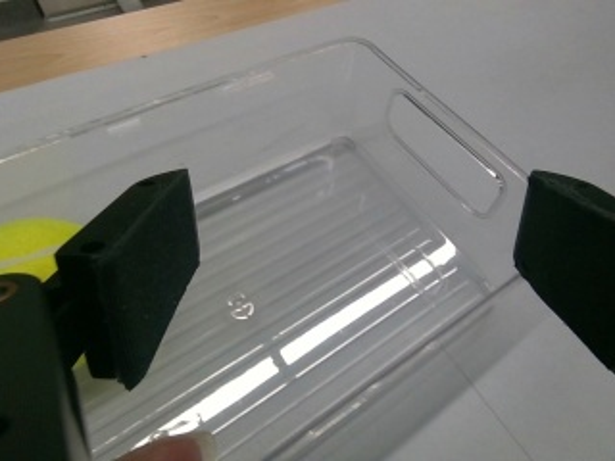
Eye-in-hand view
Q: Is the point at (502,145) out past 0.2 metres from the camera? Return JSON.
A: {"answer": true}
